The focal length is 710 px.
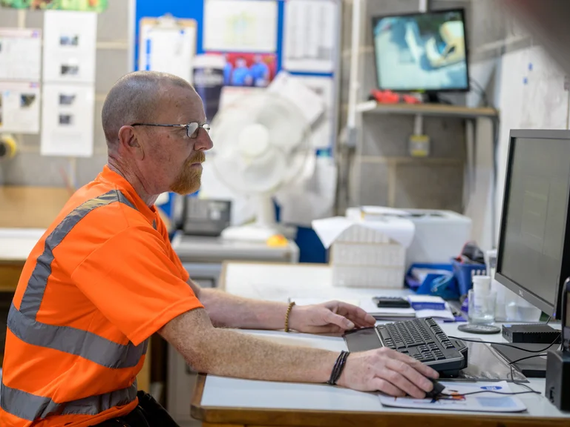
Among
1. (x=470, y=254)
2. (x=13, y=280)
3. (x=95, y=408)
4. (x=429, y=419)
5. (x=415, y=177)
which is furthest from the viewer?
(x=415, y=177)

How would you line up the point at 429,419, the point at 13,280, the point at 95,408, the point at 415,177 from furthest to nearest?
the point at 415,177
the point at 13,280
the point at 95,408
the point at 429,419

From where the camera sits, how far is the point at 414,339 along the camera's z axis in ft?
4.94

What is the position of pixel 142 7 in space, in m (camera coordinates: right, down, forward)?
(-0.70, -1.01, 3.46)

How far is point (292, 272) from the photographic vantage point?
2650 mm

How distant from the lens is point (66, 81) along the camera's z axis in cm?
343

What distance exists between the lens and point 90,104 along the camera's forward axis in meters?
3.45

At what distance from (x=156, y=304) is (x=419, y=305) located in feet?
3.18

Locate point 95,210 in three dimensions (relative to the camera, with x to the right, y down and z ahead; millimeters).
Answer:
(-356, -6, 1325)

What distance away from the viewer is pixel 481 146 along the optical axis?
121 inches

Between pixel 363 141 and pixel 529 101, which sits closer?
pixel 529 101

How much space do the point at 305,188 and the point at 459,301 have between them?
4.87 ft

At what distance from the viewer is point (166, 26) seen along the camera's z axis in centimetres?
345

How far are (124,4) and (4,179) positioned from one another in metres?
1.03

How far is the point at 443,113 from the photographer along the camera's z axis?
2.97 metres

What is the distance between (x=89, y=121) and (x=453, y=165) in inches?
69.2

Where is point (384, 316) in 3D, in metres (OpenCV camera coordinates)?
(0.26, 0.27, 1.86)

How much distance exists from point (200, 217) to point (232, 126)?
52 cm

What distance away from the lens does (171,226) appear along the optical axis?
11.4 feet

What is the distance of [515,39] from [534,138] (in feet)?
3.64

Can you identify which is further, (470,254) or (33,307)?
(470,254)

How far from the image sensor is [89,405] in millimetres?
1337
